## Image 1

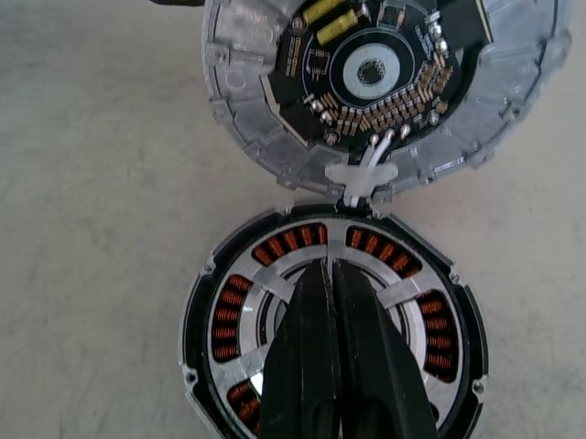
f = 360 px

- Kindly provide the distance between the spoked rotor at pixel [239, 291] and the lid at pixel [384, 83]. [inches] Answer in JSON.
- {"result_in": 2.8}
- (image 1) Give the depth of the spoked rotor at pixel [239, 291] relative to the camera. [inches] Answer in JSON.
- {"result_in": 4.2}
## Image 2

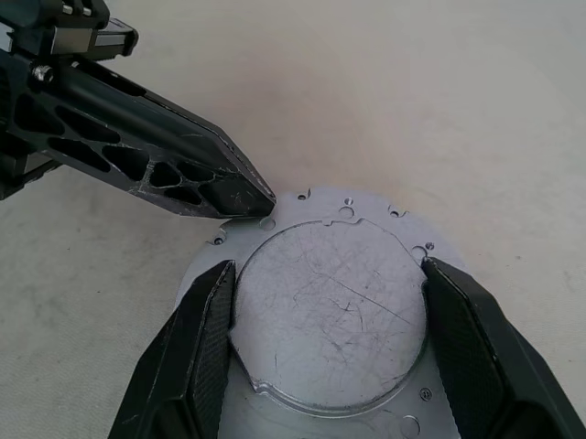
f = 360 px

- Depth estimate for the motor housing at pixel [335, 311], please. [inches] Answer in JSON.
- {"result_in": 3.7}
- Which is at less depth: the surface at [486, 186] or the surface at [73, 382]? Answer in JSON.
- {"result": "surface at [73, 382]"}
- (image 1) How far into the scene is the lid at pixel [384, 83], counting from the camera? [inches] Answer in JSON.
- {"result_in": 3.9}
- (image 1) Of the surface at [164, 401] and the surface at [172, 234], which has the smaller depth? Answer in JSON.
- {"result": "surface at [164, 401]"}
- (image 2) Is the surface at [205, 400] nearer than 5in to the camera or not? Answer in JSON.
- {"result": true}
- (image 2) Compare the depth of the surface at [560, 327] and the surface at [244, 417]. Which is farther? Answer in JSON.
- {"result": "surface at [560, 327]"}
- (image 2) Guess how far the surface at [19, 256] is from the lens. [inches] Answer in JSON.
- {"result_in": 6.0}
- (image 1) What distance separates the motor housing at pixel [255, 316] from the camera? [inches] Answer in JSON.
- {"result_in": 4.1}
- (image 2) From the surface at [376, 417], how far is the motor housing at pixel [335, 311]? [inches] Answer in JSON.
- {"result_in": 1.0}
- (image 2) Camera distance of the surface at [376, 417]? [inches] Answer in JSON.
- {"result_in": 3.2}
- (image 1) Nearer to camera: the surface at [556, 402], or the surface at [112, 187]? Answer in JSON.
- {"result": "surface at [556, 402]"}
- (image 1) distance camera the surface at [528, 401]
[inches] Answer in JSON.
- {"result_in": 4.8}
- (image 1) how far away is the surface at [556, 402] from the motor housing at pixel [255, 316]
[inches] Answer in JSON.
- {"result_in": 4.3}
